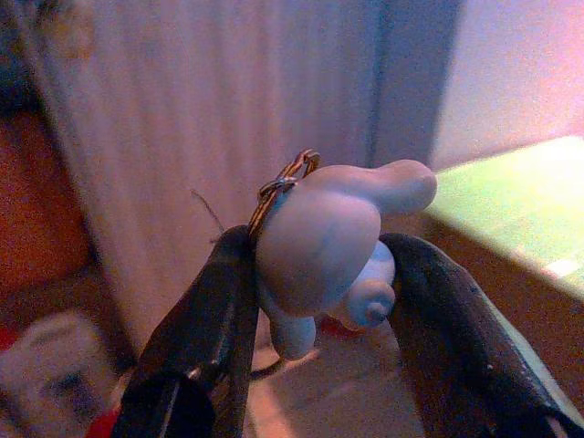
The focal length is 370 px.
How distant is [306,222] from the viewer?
0.249 ft

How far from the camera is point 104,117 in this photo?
1.656 ft

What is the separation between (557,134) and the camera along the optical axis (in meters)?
0.788

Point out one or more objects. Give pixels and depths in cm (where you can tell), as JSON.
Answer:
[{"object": "pale blue figure-shaped keychain", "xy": [325, 237], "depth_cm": 7.4}, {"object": "metal key ring", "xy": [285, 188]}]

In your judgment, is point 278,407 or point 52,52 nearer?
point 52,52

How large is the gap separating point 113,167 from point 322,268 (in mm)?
543

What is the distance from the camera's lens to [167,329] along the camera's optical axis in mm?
64

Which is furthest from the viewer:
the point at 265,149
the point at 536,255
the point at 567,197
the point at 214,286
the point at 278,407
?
the point at 278,407

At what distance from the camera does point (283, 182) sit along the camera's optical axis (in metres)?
0.079

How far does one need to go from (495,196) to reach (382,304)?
1.667ft

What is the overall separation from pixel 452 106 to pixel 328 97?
20.0 centimetres

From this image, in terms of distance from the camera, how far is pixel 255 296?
0.084 m

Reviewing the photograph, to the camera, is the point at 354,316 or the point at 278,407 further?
the point at 278,407

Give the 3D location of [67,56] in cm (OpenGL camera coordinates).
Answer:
(-28.0, 19.5, -45.5)

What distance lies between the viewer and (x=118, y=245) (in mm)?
593

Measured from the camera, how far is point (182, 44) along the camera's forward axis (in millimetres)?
508

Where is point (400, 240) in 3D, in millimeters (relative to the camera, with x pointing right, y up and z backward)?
(24, -6, -84)

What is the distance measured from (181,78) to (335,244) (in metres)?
0.523
